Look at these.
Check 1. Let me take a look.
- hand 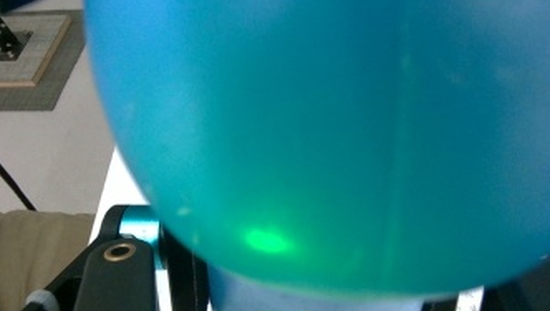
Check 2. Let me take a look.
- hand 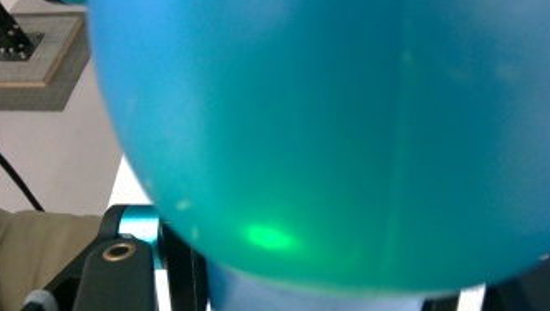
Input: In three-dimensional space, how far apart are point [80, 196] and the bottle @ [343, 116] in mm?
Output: ~1218 millimeters
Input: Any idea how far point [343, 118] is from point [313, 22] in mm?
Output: ~12 millimeters
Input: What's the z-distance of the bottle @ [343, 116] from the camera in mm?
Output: ~44 millimeters
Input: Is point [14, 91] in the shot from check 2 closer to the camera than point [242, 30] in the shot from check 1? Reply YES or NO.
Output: NO
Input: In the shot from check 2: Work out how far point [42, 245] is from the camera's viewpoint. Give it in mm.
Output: ~377 millimeters
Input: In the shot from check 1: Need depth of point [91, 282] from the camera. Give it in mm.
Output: ~60 millimeters
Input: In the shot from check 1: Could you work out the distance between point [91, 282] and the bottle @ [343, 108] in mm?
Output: ~51 millimeters
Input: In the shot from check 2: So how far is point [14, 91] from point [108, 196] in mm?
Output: ~705 millimeters
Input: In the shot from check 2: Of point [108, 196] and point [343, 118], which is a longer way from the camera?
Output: point [108, 196]
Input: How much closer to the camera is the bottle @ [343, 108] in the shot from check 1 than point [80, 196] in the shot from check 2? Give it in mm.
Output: 1044 millimeters
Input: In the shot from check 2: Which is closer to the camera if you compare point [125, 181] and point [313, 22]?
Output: point [313, 22]
